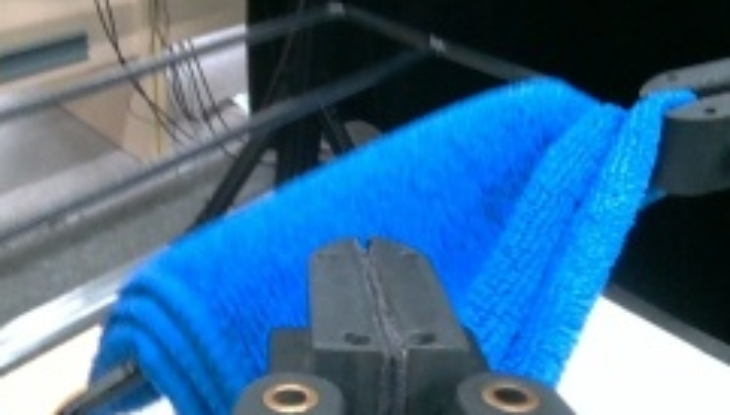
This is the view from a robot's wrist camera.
Estimate the camera's range to the towel near (x=334, y=195).
A: 14.2 centimetres
B: 9.4 centimetres
Answer:
A
Give me the direct distance from pixel (x=392, y=4) to the towel near (x=334, y=195).
A: 263.5 centimetres
B: 138.4 centimetres
Answer:
B
Distance from pixel (x=504, y=183) to pixel (x=134, y=16)?
A: 147.4 centimetres
B: 92.0 centimetres
Answer:
A
Distance of pixel (x=389, y=219) from the lens?
A: 4.4 centimetres
B: 14.3 centimetres
C: 26.0 centimetres
D: 7.9 centimetres
Answer:
B
For this image, determine the depth of pixel (x=716, y=125).
A: 3.7 centimetres
B: 6.1 centimetres
C: 17.0 centimetres
D: 10.2 centimetres
Answer:
C
whats closer to the camera pixel (x=428, y=204) or pixel (x=62, y=80)
A: pixel (x=428, y=204)
B: pixel (x=62, y=80)
Answer:
A
How far away does pixel (x=392, y=4) sit from the point where this was shot?
A: 145.6 centimetres
B: 80.5 centimetres
Answer:
A
How far off is pixel (x=134, y=16) from whoever took this picture?
A: 214.2 centimetres
B: 146.3 centimetres
Answer:
B
